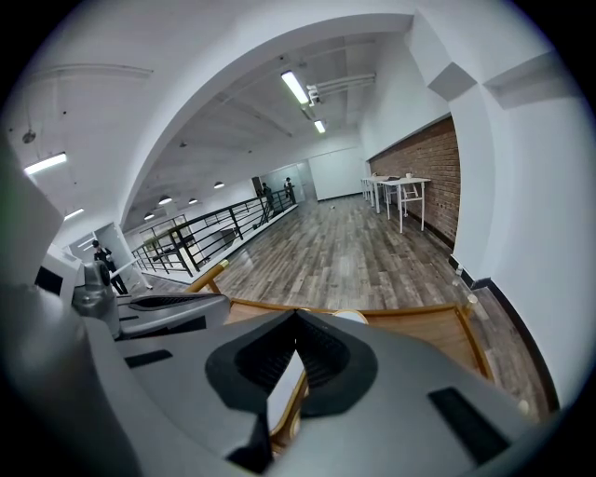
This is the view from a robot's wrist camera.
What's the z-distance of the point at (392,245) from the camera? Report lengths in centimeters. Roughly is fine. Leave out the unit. 165
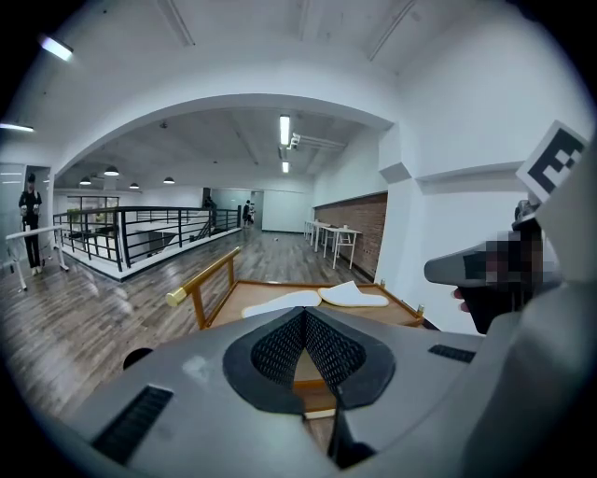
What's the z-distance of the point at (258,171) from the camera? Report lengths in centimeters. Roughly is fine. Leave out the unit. 540
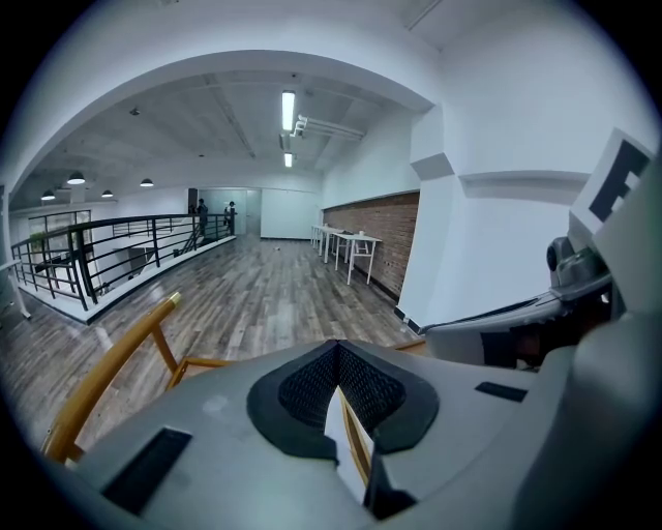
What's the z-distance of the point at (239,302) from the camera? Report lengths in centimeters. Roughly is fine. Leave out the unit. 161
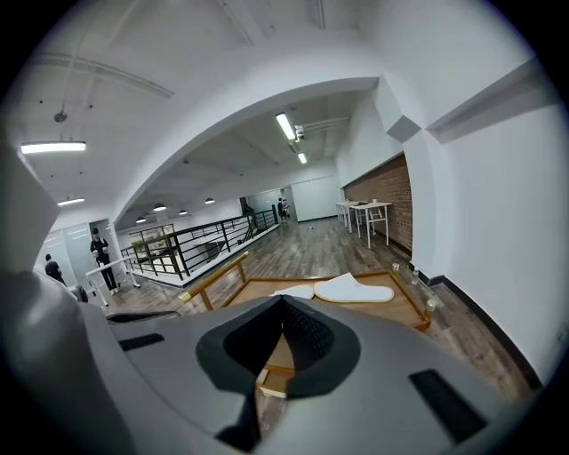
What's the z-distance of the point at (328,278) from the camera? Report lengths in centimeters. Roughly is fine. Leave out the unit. 52
